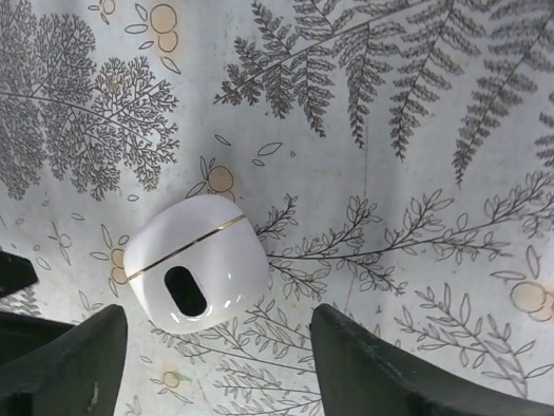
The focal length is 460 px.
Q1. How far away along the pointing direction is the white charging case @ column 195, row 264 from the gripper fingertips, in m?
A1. 0.016 m

